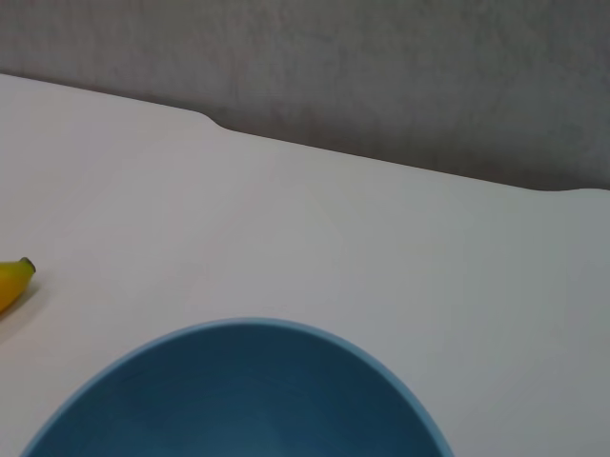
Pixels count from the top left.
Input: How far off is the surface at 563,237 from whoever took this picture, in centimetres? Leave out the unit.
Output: 44.2
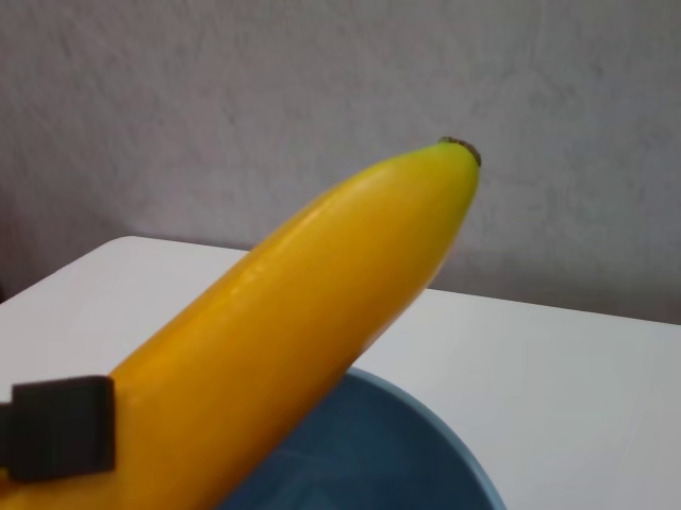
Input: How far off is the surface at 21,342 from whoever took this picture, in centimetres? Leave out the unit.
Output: 62.2
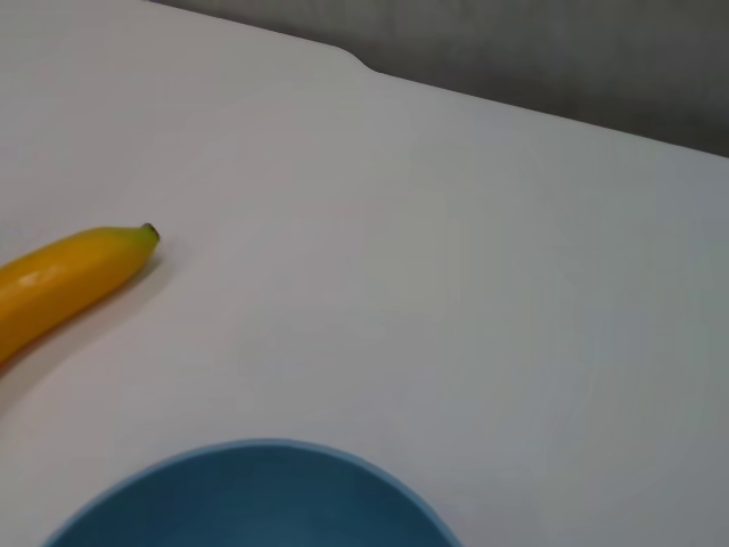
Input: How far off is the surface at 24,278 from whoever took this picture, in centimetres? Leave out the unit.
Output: 34.5
